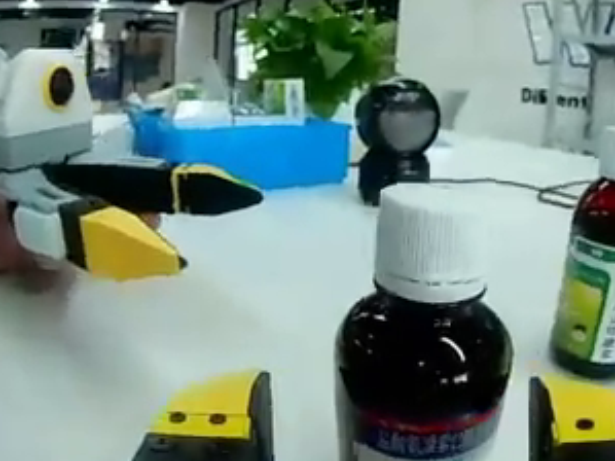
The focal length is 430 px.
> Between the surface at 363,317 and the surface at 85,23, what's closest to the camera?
surface at 363,317
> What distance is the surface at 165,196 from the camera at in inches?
10.0
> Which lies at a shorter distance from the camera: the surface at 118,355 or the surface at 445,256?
surface at 445,256
